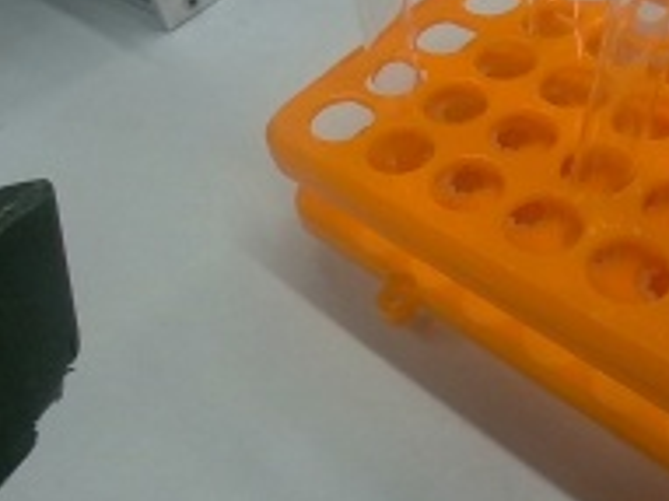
**Question:** Work out how far the spot at (422, 345) is from the camera's viewpoint. Use m.
**Answer:** About 0.216 m.

**Question:** Depth estimate for the spot at (22, 411), please. Use m.
**Answer:** About 0.080 m.

**Question:** Which is further off, the spot at (50, 61) or the spot at (40, 310)?
**Answer:** The spot at (50, 61).

**Question:** what's the real distance the spot at (281, 432) to the spot at (89, 197)
Use m.
**Answer:** About 0.129 m.

**Question:** If I drew a straight line from the spot at (422, 345) to the spot at (40, 310), how long would it be in m?
**Answer:** About 0.146 m.

**Question:** How far does the spot at (89, 197) lie from the point of view of this shot in m?
**Answer:** About 0.287 m.

**Question:** Please tell me the depth of the spot at (117, 194) as seen from the camera. Use m.
**Answer:** About 0.284 m.

**Question:** Say the depth of the spot at (281, 432). Use m.
**Answer:** About 0.208 m.

